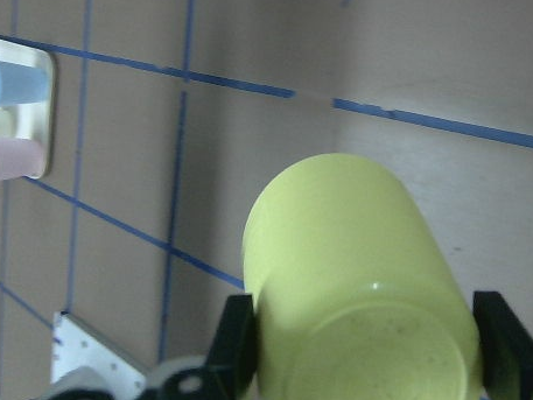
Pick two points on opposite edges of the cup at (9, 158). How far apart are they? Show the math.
Physical span ≈ 6.6 cm
Edges: (9, 138), (9, 179)
Apparent span = 179 - 138 = 41 px
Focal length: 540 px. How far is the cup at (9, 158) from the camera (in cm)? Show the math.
Distance from the camera = focal length · physical span / apparent span = 540 · 6.6 / 41 = 86.9 cm
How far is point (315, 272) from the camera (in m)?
0.136
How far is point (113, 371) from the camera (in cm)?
81.4
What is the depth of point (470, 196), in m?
0.486
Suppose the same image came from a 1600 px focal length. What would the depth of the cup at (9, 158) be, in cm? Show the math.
Distance from the camera = focal length · physical span / apparent span = 1600 · 6.6 / 41 = 257.6 cm
